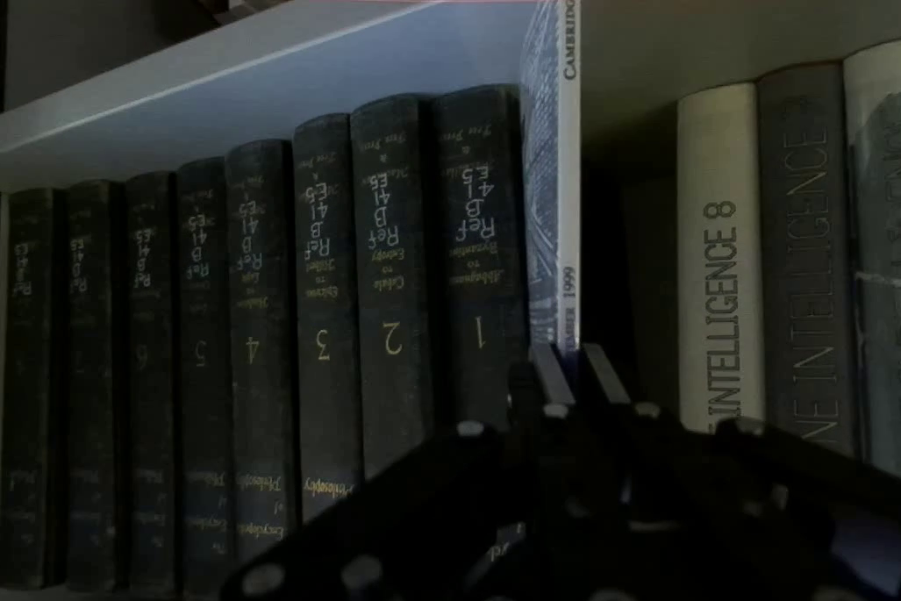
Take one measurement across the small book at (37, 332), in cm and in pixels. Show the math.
Physical size ≈ 28.5 cm
Edge pixels: (29, 588), (43, 189)
Apparent size = √((43 − 29)² + (588 − 189)²) = 399 px
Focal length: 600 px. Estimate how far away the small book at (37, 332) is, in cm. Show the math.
Depth = focal length × physical size ÷ apparent size = 600 × 28.5 ÷ 399 = 42.9 cm
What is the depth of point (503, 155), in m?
0.30
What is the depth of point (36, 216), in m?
0.44
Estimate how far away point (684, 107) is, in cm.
33.0
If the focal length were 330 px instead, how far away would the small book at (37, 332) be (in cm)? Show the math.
Depth = focal length × physical size ÷ apparent size = 330 × 28.5 ÷ 399 = 23.6 cm
